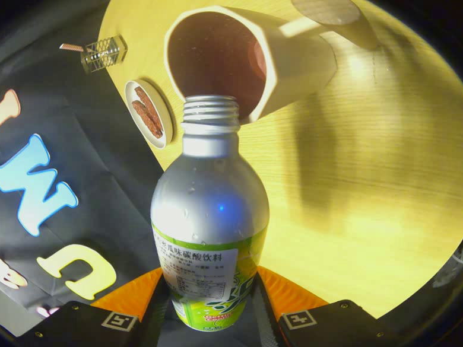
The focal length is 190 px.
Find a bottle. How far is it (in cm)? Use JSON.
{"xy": [208, 197], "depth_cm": 7.8}
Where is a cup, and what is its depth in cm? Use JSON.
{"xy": [248, 58], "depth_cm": 13.6}
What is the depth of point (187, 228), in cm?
7.8
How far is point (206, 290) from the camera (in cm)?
9.5
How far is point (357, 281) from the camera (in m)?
0.236
